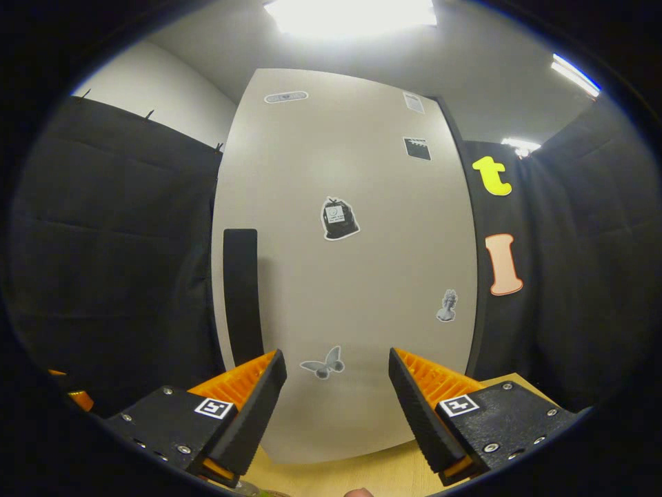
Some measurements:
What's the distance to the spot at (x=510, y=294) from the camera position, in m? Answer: 0.651 metres.
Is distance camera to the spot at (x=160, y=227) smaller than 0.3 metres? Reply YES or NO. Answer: NO.
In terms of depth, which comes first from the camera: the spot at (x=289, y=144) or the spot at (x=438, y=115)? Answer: The spot at (x=289, y=144).
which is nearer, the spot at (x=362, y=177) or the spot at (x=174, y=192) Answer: The spot at (x=362, y=177).
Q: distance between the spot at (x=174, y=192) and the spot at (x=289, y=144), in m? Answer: 0.781 metres.
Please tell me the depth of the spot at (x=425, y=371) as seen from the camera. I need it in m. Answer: 0.104 metres.
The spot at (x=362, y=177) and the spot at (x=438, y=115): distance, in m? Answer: 0.237 metres.
